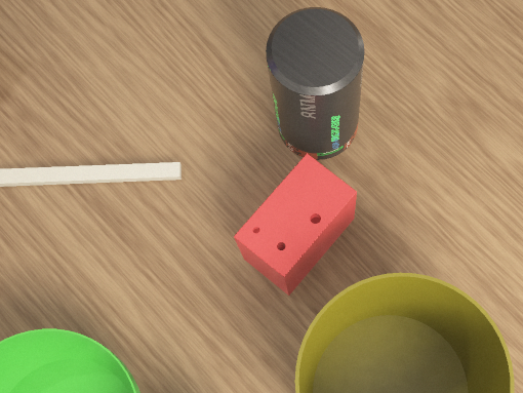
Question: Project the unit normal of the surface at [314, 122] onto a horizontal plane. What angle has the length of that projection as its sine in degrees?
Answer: 90 degrees

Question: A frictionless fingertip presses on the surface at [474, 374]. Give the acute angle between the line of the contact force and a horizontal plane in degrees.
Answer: 5 degrees

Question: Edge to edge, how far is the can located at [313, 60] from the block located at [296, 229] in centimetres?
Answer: 2.0 cm

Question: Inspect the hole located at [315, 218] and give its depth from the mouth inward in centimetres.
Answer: 0.8 cm

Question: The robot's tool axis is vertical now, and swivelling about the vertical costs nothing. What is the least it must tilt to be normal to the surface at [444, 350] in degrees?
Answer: 1 degree

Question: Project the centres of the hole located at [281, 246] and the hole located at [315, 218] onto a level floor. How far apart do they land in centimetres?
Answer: 3.1 cm

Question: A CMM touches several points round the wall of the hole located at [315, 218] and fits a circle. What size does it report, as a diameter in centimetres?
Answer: 0.8 cm

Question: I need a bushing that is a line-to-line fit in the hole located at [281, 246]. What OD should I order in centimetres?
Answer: 0.6 cm

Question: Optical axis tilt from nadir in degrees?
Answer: 19 degrees

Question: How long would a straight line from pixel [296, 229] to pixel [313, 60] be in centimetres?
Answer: 11.5 cm

